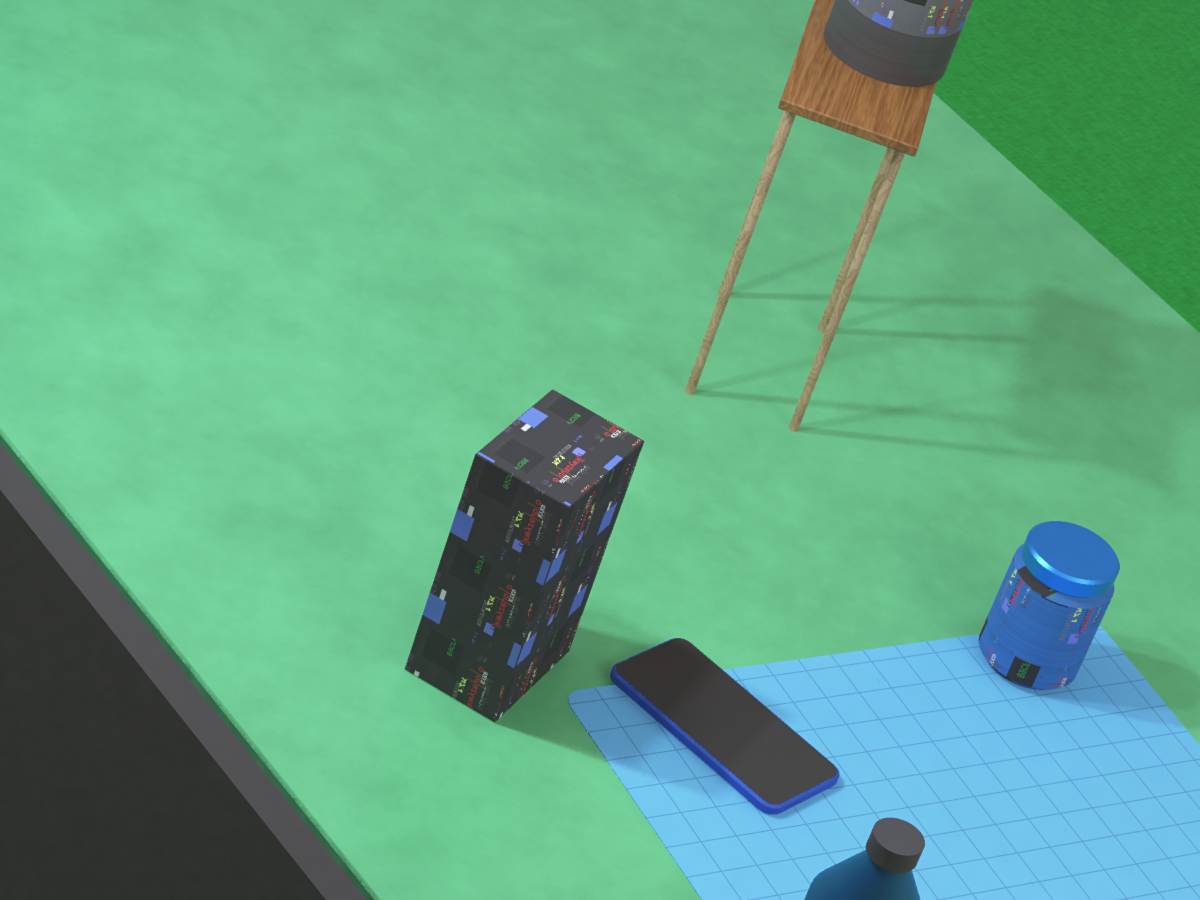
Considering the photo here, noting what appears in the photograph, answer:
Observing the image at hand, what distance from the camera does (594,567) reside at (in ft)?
8.08

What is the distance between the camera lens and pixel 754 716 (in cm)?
249.9

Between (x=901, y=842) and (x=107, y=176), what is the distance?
35.75 inches

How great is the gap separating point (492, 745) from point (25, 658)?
359 mm

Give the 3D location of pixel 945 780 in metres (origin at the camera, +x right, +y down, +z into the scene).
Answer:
(0.219, 0.209, 2.515)

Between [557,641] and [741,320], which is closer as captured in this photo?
[557,641]

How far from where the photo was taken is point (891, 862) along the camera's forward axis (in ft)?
7.08

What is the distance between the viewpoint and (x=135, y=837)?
211.0 centimetres

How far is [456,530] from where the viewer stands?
238.7 cm

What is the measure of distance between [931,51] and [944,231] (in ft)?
1.30

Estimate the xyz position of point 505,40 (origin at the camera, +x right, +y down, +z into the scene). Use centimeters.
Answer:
(-7.4, -32.0, 310.1)

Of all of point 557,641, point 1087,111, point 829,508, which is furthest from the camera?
point 1087,111

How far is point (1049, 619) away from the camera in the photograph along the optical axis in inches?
101.46

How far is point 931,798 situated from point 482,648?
307 millimetres

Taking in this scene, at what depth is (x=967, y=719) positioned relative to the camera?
8.439ft

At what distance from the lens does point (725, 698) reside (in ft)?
8.22

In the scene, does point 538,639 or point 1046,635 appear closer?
point 538,639

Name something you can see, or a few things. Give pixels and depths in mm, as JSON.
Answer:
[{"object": "box", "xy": [523, 554], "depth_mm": 2371}]
